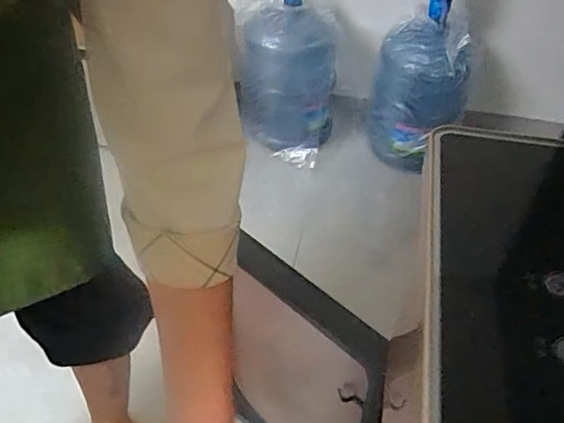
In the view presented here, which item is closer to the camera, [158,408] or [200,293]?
[200,293]

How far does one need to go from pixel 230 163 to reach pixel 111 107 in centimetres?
8.6

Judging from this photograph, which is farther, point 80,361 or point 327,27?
point 327,27

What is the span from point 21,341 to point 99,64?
2.967 feet

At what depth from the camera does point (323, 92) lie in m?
1.442

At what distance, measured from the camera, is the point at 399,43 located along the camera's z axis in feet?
4.377

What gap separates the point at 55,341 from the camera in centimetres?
75.6

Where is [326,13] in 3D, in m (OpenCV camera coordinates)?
(0.118, -0.514, 1.350)

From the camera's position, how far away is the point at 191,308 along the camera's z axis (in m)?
0.403

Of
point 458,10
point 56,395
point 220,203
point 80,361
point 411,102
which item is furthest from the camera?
point 411,102

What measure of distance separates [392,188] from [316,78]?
0.468m

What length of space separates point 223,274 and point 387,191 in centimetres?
134.8

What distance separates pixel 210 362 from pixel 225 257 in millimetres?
85

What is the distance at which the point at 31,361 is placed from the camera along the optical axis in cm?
104.0

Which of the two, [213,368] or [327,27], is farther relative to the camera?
[327,27]

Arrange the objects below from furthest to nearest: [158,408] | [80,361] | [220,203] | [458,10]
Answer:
1. [458,10]
2. [158,408]
3. [80,361]
4. [220,203]

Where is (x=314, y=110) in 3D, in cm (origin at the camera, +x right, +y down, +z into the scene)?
(9.3, -28.3, 145.3)

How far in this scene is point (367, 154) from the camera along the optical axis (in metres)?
1.709

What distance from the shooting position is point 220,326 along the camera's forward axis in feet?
1.324

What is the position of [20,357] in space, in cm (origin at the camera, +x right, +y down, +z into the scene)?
(-51.5, 29.1, 103.4)

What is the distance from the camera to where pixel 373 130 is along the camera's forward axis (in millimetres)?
1553

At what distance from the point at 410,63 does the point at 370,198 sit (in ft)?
1.684

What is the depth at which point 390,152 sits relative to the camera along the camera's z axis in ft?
4.814
